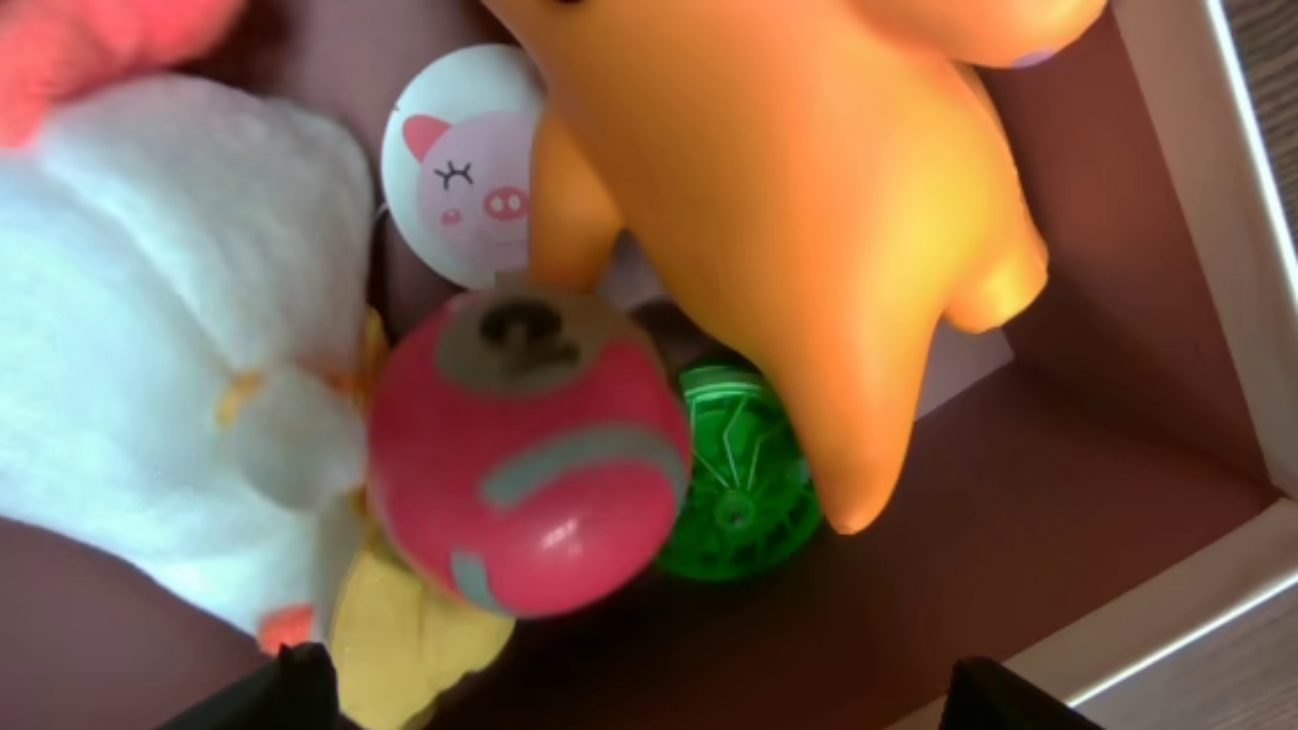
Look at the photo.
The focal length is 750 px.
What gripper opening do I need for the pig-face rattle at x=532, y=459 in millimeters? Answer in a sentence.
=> To grasp the pig-face rattle at x=532, y=459, the gripper must open about 52 mm.
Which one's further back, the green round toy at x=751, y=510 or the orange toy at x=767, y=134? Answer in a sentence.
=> Of the green round toy at x=751, y=510 and the orange toy at x=767, y=134, the one sitting further away is the green round toy.
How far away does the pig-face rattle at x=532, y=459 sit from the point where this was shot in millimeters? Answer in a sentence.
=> The distance from the camera to the pig-face rattle at x=532, y=459 is 114 mm.
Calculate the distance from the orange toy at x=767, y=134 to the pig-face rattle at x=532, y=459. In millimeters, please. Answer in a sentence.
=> In the real scene, the orange toy at x=767, y=134 and the pig-face rattle at x=532, y=459 are separated by 59 mm, point to point.
